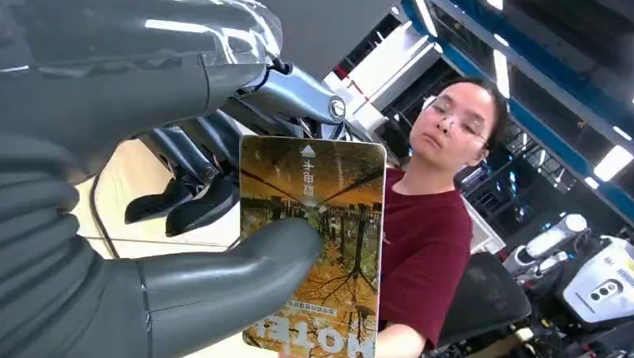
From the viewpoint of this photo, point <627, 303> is 1.39 metres away.
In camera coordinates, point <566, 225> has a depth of 1.62 metres.
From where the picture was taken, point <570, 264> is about 1.57 metres away.
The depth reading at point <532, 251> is 1.67 metres.
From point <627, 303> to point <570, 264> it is 0.24 metres.
